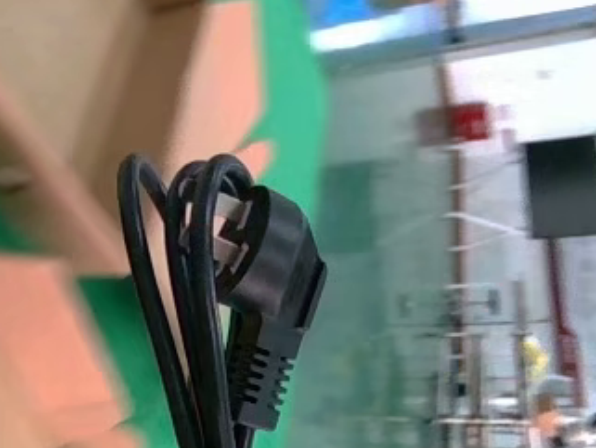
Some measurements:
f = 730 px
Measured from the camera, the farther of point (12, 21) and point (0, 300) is point (12, 21).
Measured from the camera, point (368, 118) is 3.73 m away.
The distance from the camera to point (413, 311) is 3.95 m.
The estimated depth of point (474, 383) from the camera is 3.99 m.
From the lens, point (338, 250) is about 3.03 m away.
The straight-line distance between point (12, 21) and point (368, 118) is 3.39 m.
